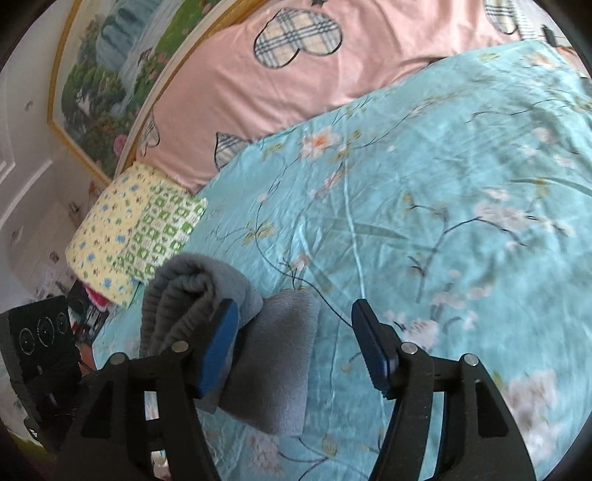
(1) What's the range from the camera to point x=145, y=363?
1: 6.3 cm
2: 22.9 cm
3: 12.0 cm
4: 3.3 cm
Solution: 1
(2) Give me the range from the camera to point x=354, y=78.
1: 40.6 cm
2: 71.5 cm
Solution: 1
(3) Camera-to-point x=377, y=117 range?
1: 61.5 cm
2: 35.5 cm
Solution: 2
